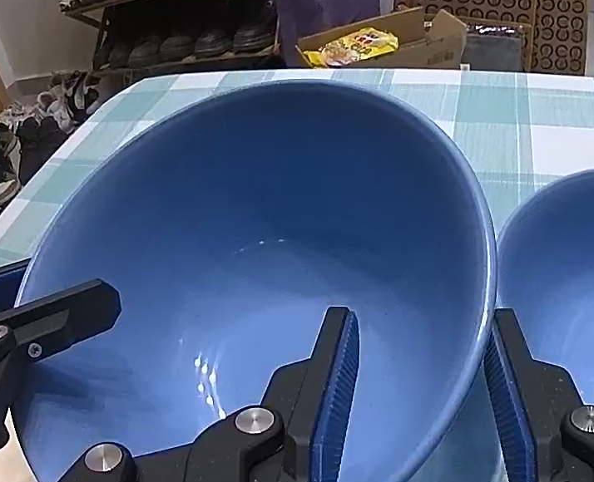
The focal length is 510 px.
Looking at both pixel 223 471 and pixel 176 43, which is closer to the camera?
pixel 223 471

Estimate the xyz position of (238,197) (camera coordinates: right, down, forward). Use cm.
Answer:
(-2.5, -1.8, 21.5)

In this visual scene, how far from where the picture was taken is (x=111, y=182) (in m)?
0.200

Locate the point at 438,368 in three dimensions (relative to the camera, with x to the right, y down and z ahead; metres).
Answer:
(0.041, 0.039, 0.146)

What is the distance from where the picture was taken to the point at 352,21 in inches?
43.01

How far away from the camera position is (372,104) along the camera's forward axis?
0.169m

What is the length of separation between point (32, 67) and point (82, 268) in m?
2.208

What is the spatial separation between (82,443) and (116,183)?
0.334 ft

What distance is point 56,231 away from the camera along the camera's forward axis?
0.619ft

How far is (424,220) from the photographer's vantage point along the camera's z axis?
16.3 cm

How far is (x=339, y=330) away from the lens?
0.370 feet

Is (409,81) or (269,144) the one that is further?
(409,81)

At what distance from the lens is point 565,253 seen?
27.0cm

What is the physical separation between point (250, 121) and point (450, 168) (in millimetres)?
88

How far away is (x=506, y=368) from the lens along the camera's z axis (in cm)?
9.5

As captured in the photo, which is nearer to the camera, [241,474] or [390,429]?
[241,474]

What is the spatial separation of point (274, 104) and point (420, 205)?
70mm

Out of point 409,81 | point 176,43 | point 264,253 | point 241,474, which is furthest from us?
point 176,43

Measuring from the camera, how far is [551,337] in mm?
263

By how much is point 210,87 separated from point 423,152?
1.713 feet

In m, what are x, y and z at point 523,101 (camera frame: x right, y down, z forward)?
(0.226, -0.141, 0.466)

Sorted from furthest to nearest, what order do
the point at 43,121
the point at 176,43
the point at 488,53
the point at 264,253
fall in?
1. the point at 43,121
2. the point at 176,43
3. the point at 488,53
4. the point at 264,253

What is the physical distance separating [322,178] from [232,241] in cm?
5.1
